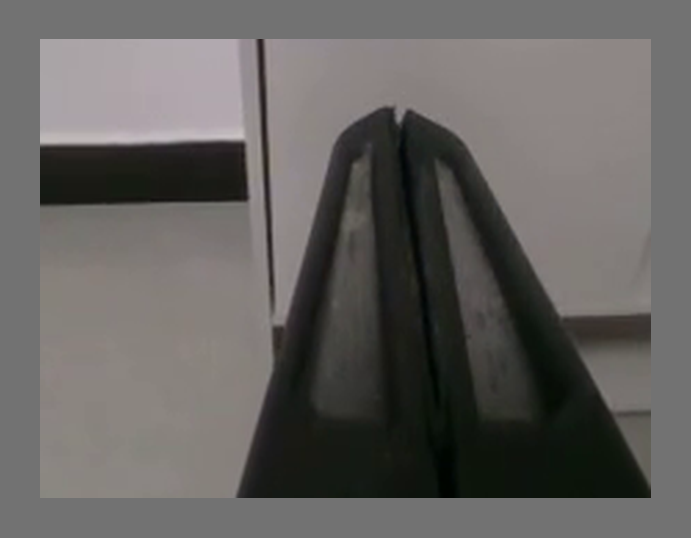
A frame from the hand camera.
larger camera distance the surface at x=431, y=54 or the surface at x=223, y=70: surface at x=223, y=70
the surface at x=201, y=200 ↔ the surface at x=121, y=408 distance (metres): 0.166
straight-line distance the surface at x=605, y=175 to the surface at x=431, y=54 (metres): 0.110
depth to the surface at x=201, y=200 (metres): 0.650
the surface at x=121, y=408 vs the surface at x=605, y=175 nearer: surface at x=605, y=175
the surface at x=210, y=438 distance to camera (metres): 0.549
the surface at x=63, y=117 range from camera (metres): 0.600
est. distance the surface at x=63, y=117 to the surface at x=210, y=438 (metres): 0.235
